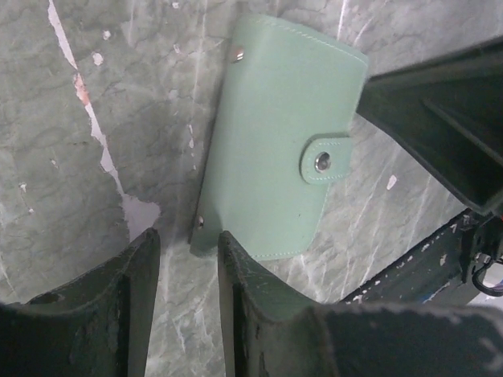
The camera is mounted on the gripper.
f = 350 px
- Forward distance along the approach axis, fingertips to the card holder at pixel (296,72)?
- 2.1 in
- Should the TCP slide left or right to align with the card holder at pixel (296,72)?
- right
